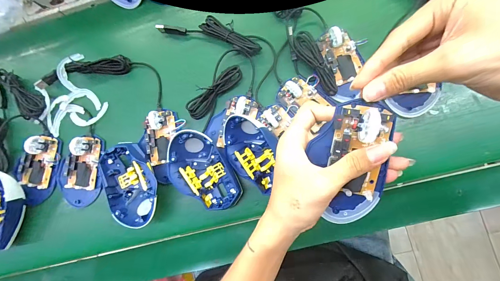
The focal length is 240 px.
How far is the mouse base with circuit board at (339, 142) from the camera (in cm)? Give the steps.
Endpoints: (359, 98), (336, 224)
True span ≈ 11.2 cm
Apparent span = √((359 - 336)² + (224 - 98)²) = 128 px
Depth = focal length × true span / apparent span = 240 × 11.2 / 128 = 21.0 cm
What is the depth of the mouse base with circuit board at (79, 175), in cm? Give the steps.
Endpoints: (83, 135), (79, 207)
True span ≈ 11.0 cm
Apparent span = √((83 - 79)² + (207 - 135)²) = 72 px
Depth = focal length × true span / apparent span = 240 × 11.0 / 72 = 36.7 cm
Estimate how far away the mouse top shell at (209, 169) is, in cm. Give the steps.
Endpoints: (173, 135), (228, 208)
True span ≈ 12.5 cm
Apparent span = √((228 - 173)² + (208 - 135)²) = 91 px
Depth = focal length × true span / apparent span = 240 × 12.5 / 91 = 33.0 cm
